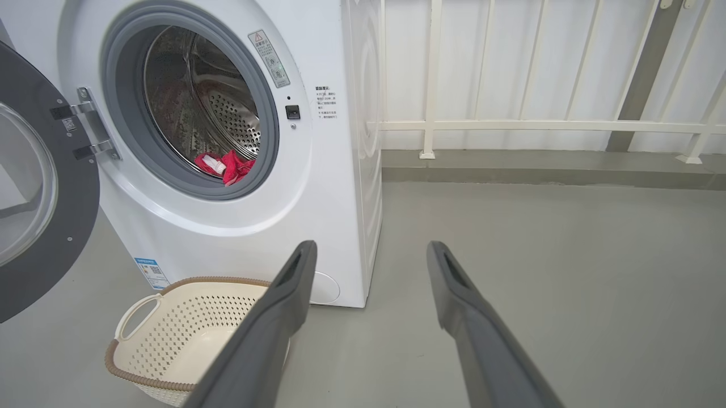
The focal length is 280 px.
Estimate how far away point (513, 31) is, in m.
1.103
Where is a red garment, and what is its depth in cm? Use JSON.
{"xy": [238, 168], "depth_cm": 63.0}
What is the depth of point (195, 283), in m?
0.631
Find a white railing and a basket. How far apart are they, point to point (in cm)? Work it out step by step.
White railing: at (475, 125), depth ≈ 130.3 cm
Basket: at (162, 357), depth ≈ 59.2 cm
Offset in the image plane ≈ 123.0 cm
Depth offset = 130.3 - 59.2 = 71.1 cm
Straight-line distance = √(offset in the image plane² + depth offset²) = √(123.0² + 71.1²) = 142.1 cm
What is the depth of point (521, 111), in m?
1.226
